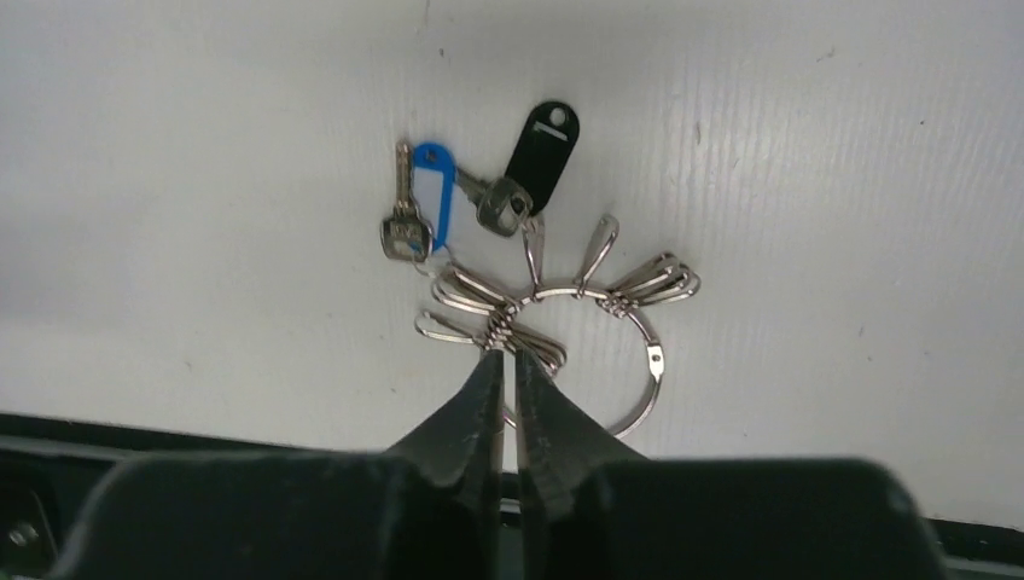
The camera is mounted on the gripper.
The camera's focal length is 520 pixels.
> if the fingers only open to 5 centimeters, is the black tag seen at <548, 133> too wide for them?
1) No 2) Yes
1) No
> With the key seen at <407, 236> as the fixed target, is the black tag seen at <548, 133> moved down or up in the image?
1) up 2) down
2) down
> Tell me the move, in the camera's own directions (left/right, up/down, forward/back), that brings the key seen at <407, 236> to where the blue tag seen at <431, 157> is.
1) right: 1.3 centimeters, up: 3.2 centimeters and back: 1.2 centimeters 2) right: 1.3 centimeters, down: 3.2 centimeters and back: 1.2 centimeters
1) right: 1.3 centimeters, up: 3.2 centimeters and back: 1.2 centimeters
